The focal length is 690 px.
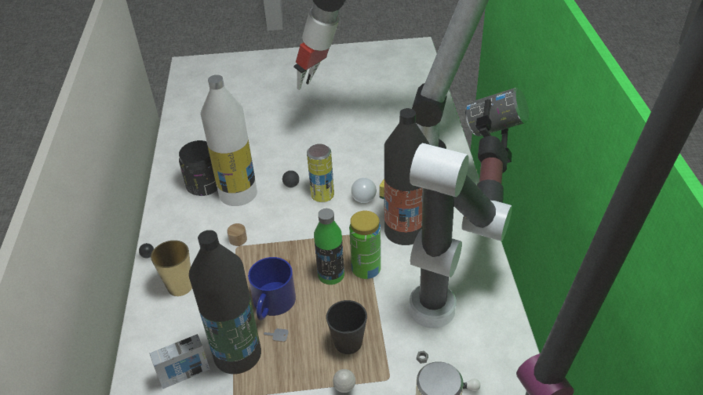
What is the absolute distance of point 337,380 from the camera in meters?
1.19

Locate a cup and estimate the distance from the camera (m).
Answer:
(347, 321), 1.284 m

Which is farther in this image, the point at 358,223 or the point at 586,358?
the point at 586,358

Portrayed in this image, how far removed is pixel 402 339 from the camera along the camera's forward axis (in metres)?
1.29

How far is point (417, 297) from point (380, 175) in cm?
39.7

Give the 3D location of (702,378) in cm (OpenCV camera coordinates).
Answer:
(51.0, 26.4, 100.6)

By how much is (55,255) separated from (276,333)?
0.43 m

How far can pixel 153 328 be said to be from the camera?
1.32 m

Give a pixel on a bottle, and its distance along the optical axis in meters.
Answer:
(228, 145), 1.447 meters

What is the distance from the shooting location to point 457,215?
151.7cm

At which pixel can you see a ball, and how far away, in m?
(146,250), 1.437 m

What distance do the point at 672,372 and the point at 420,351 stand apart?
415 mm

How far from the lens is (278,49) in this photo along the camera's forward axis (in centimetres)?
205.2

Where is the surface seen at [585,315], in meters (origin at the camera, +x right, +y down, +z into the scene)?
(0.310, 0.156, 0.917)

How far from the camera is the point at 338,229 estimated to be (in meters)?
1.31

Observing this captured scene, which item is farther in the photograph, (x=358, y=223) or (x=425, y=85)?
(x=425, y=85)

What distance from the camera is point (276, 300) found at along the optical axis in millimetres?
1306

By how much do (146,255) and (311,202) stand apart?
375 mm

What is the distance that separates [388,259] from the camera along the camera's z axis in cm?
143.3

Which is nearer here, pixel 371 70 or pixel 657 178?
pixel 657 178
